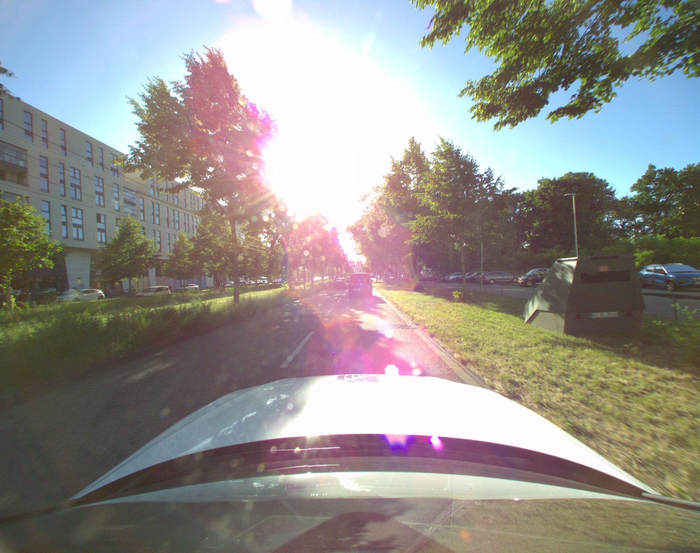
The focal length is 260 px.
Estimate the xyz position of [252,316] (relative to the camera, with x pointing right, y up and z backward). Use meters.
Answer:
(-4.19, -1.66, -10.69)

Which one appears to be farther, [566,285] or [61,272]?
[61,272]

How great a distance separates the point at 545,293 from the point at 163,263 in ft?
162

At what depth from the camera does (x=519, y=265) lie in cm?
3861

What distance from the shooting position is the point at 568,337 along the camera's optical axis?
5375 mm

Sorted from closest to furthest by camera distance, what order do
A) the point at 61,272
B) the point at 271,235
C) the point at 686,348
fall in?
the point at 686,348 < the point at 271,235 < the point at 61,272

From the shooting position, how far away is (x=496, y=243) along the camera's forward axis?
62.4 meters

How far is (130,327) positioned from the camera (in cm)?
577

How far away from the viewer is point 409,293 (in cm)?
1996

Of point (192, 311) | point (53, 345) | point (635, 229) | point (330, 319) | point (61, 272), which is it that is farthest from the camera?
point (635, 229)

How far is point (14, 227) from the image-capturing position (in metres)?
13.0

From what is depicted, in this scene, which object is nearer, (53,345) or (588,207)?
(53,345)

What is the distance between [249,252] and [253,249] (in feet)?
2.99

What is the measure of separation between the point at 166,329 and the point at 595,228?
7617 centimetres

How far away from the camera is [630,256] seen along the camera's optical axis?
5.30 meters

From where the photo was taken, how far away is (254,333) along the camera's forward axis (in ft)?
24.2

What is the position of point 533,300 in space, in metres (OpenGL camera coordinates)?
(4.74, -0.67, -6.95)

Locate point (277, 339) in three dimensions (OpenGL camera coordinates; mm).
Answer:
(-1977, -1613, -6692)

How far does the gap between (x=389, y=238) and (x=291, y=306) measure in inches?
679

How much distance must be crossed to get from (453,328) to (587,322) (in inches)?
107

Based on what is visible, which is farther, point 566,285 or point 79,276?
point 79,276

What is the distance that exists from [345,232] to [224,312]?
153 feet

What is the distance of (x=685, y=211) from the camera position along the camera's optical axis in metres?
59.7
